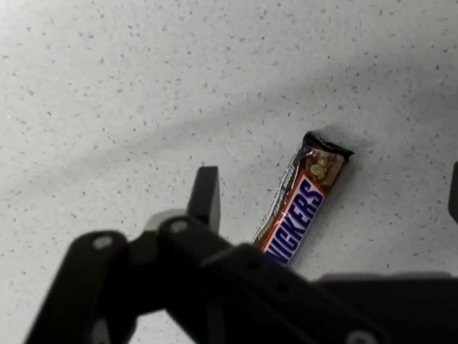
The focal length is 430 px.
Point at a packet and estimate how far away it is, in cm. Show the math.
Position in the image: (297, 207)
Endpoints: (281, 186), (319, 208)
Size in the image = √((319 − 281)² + (208 − 186)²) = 44 px
True size ≈ 2.8 cm
Distance = focal length × true size / size in the image = 430 × 2.8 / 44 = 27.4 cm
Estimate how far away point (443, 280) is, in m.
0.09
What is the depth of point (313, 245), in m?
0.31
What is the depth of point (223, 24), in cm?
26.7
